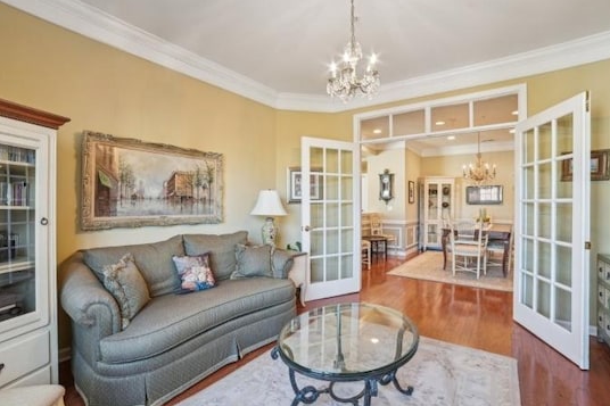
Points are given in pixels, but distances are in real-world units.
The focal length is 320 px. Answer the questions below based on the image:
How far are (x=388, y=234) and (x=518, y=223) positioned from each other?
4470mm

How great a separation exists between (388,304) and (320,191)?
1651 mm

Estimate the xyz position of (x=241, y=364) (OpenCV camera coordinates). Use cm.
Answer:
(-49, 125, 240)

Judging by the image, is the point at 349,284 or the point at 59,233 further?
the point at 349,284

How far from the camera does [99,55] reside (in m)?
2.61

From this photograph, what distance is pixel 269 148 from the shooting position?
4.36 metres

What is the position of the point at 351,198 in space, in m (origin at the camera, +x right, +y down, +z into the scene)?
(0.63, -0.06, 4.45)

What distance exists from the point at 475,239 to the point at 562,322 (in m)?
3.21

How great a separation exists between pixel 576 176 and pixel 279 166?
313cm

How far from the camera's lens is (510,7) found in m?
2.61

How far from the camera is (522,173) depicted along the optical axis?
330 centimetres

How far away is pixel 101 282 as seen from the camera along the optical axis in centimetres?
211

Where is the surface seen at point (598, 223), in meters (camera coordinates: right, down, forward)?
(2.68, 0.19, 3.04)

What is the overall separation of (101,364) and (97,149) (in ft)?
5.50

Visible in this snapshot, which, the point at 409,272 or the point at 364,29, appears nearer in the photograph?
the point at 364,29

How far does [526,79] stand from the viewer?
11.3 feet

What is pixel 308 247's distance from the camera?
13.0ft

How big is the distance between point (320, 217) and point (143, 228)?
84.6 inches

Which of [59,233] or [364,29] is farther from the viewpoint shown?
[364,29]

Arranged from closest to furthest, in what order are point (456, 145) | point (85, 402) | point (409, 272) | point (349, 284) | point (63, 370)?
1. point (85, 402)
2. point (63, 370)
3. point (349, 284)
4. point (409, 272)
5. point (456, 145)

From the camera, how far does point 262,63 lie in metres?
3.49

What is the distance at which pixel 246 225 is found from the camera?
13.1ft

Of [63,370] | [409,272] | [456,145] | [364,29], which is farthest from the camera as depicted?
[456,145]
